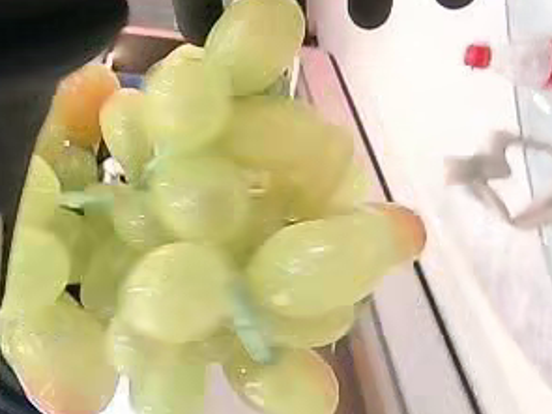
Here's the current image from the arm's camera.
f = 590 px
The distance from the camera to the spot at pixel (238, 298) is 0.117 m.
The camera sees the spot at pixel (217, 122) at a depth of 0.125 m.
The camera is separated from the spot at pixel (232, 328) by 0.125 m.
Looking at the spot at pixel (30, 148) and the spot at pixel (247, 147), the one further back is the spot at pixel (247, 147).
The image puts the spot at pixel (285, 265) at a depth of 0.116 m.
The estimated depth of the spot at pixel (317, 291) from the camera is 0.116 m.
